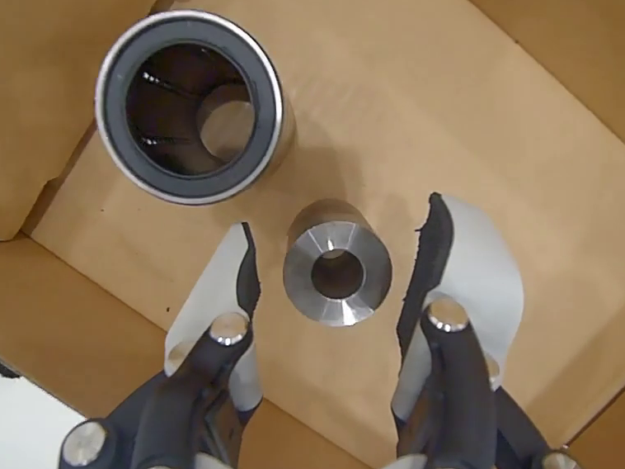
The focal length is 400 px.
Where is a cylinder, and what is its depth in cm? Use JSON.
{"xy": [194, 116], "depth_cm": 16.3}
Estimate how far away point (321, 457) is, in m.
0.188
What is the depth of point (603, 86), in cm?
14.8
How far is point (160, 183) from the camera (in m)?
0.107
